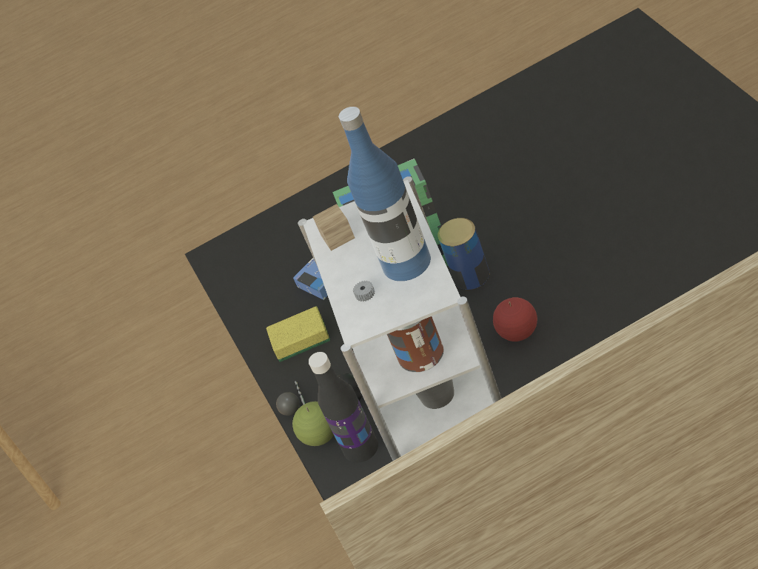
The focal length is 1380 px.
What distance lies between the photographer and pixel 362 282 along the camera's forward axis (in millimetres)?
2070

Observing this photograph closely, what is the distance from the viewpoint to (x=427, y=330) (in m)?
2.080

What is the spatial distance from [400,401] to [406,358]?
0.674 feet

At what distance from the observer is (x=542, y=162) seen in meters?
2.604

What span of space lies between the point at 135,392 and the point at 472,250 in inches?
52.12

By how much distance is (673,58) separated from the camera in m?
2.700

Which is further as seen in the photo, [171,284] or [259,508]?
[171,284]

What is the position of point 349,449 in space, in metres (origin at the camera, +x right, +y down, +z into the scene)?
(-0.047, 0.265, 2.219)

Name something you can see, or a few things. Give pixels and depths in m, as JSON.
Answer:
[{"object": "gear", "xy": [363, 290], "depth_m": 2.058}, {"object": "can", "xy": [463, 253], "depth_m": 2.364}]

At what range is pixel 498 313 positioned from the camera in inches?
90.27

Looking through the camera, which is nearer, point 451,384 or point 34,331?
point 451,384

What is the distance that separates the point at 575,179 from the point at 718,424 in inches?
27.70

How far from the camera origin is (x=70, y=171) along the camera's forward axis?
4.098m

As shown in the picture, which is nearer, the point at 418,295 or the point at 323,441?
the point at 418,295

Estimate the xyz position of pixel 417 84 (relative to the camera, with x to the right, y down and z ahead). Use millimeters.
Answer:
(108, -567, 3914)

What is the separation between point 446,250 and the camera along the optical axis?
7.767 feet

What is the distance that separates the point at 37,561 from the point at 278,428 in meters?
0.621

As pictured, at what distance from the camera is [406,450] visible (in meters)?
2.226
